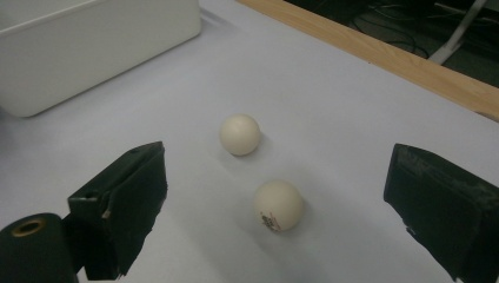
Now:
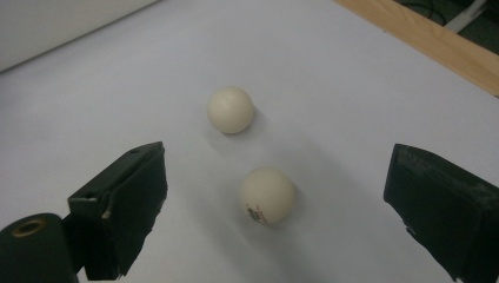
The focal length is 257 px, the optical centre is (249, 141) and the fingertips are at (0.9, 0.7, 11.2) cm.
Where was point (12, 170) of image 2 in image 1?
[43, 195]
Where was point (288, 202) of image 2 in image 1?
[298, 211]
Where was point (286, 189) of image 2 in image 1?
[295, 199]
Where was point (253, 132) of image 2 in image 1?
[261, 153]
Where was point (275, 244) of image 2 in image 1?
[286, 249]
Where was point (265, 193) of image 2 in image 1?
[277, 200]
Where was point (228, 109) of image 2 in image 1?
[238, 132]
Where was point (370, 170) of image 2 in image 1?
[370, 182]
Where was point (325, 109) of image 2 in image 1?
[324, 131]
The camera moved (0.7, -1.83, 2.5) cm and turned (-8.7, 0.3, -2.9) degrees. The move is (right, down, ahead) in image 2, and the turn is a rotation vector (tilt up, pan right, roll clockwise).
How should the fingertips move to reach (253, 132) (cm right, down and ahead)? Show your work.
Same point in image 1: (261, 153)
Lens distortion: small
Corrected for the turn = (261, 153) rotated by (8.7, -0.3, 2.9) degrees = (260, 114)
Disparity in y = 114 - 132 = -18 px
Pixels from centre = 114 - 141 = -27 px
Depth = (focal length * move down - pixels from centre * move ahead) / disparity = (257 * (-1.83) - (-27) * 2.5) / (-18) = (-470.31 - (-67.5)) / (-18) = -402.81 / (-18) = 22.4 cm
Right of the camera = (x - centre x) * depth / focal length = (253 - 249) * 22.4 / 257 = 0.3 cm
Down from the camera = (y - centre y) * depth / focal length = (132 - 141) * 22.4 / 257 = -0.8 cm
From the fingertips = (right, down, depth) - fingertips = (0.3, -0.8, 22.4) - (0.9, 0.7, 11.2) = (-0.6, -1.5, 11.2) cm
Would the fingertips close on that exact spot? no
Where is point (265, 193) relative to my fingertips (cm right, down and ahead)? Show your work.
Same point in image 1: (277, 200)
Lens distortion: small
Corrected for the turn = (277, 200) rotated by (8.7, -0.3, 2.9) degrees = (273, 161)
Disparity in y = 161 - 193 = -32 px
Pixels from centre = 161 - 141 = 20 px
Depth = (focal length * move down - pixels from centre * move ahead) / disparity = (257 * (-1.83) - 20 * 2.5) / (-32) = (-470.31 - 50) / (-32) = -520.31 / (-32) = 16.3 cm
Right of the camera = (x - centre x) * depth / focal length = (265 - 249) * 16.3 / 257 = 1.0 cm
Down from the camera = (y - centre y) * depth / focal length = (193 - 141) * 16.3 / 257 = 3.3 cm
From the fingertips = (right, down, depth) - fingertips = (1.0, 3.3, 16.3) - (0.9, 0.7, 11.2) = (0.1, 2.6, 5.1) cm
Would the fingertips close on that exact spot? no
